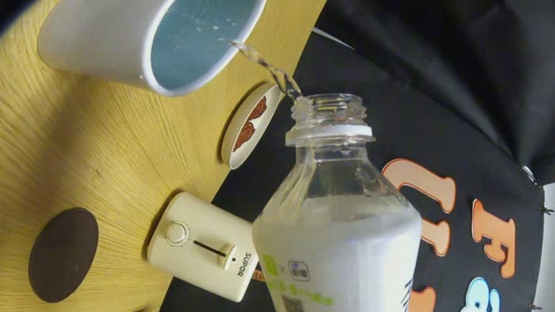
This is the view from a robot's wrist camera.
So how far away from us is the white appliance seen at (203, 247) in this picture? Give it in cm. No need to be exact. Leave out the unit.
35

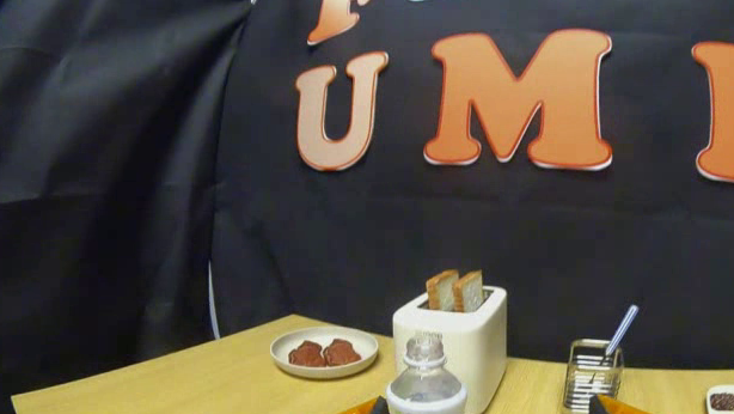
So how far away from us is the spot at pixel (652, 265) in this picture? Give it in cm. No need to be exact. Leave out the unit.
47

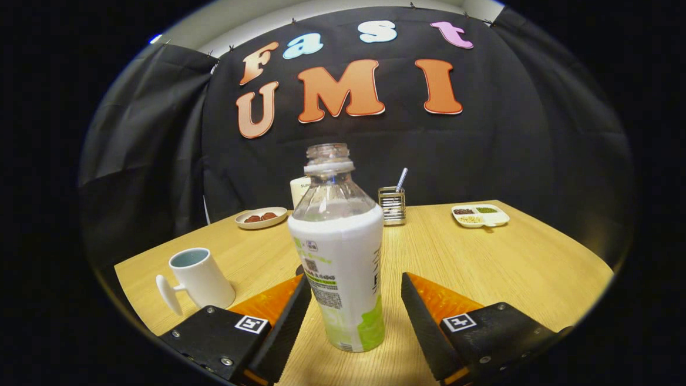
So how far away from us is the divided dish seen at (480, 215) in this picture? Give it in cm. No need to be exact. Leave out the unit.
39

